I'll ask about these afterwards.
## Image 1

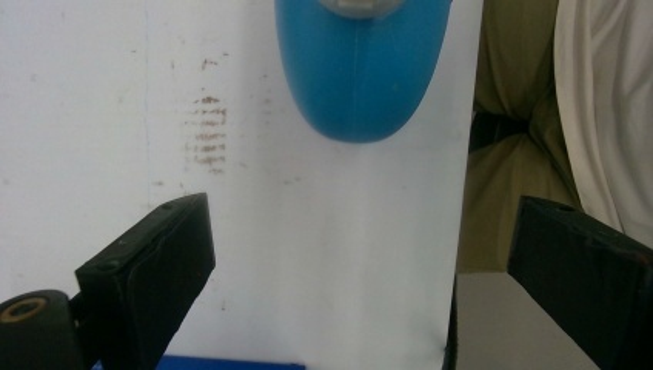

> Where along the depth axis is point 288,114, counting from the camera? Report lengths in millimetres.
307
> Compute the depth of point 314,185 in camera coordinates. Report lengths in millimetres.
313
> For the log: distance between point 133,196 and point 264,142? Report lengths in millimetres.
142
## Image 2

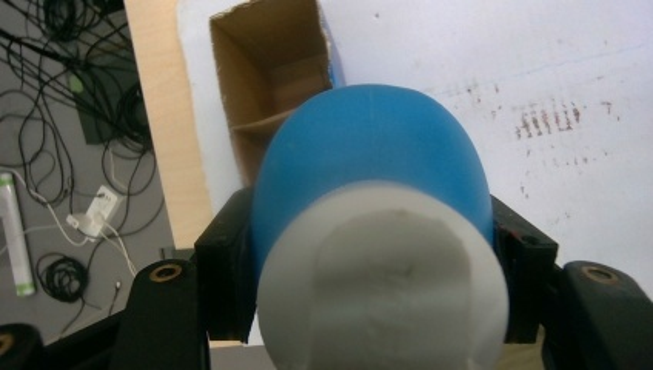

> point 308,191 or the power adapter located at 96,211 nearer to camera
point 308,191
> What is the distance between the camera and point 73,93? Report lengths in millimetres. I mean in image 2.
1269
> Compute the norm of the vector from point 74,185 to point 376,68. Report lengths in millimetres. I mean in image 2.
1417
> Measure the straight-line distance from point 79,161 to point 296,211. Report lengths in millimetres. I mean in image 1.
220
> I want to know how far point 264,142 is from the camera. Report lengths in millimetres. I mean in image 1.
311
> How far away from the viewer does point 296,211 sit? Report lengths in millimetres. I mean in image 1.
317
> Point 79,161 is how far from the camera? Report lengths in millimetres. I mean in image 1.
326
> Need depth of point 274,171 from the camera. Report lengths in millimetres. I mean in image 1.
314
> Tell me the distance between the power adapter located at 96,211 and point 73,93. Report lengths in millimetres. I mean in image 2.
463
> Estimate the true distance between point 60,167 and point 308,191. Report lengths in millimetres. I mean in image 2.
1667
